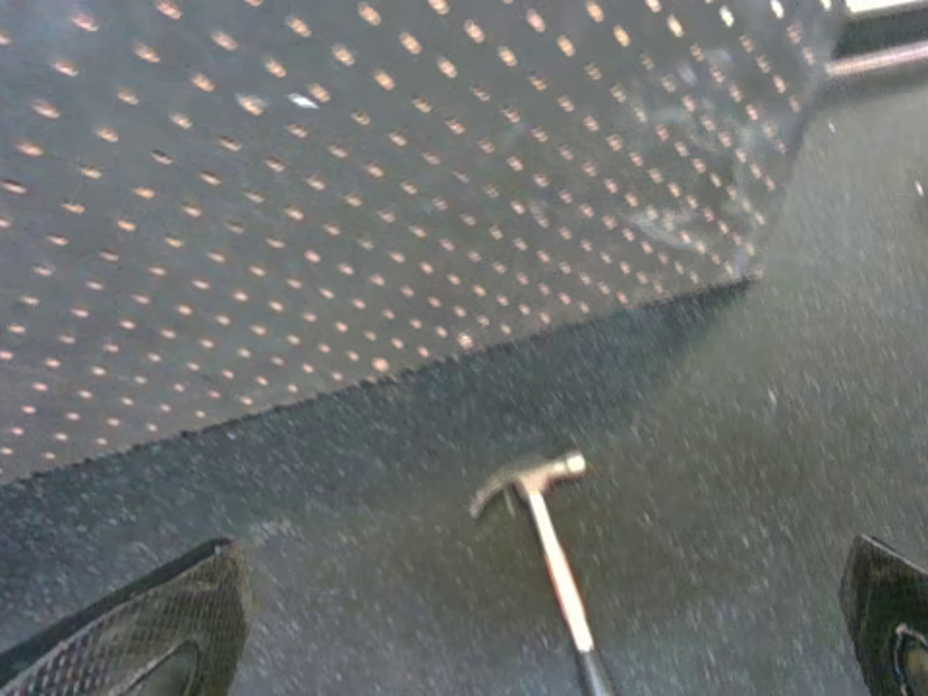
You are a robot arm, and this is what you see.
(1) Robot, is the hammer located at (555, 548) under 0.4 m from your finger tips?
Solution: Yep.
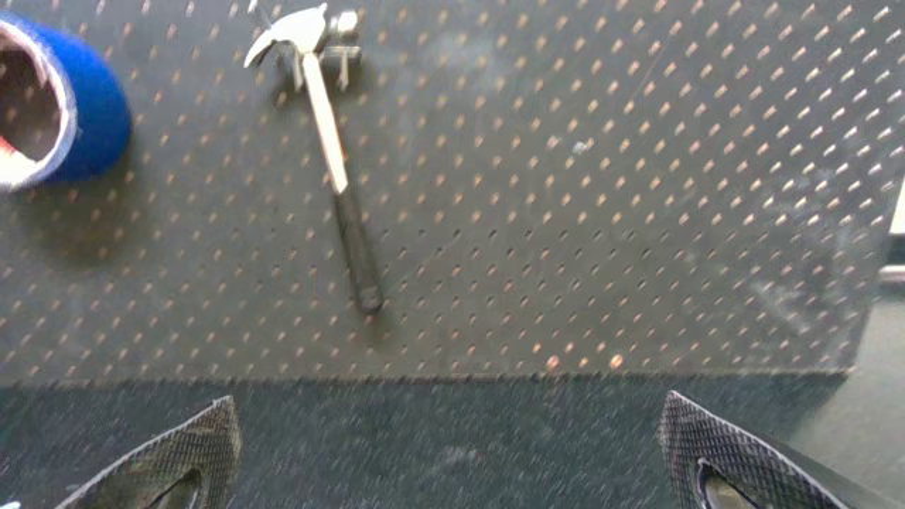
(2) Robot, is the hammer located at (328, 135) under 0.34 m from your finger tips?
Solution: Yep.
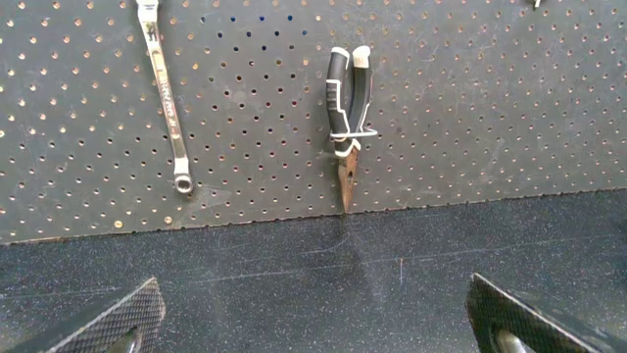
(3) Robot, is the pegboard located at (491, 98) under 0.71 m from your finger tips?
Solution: Yep.
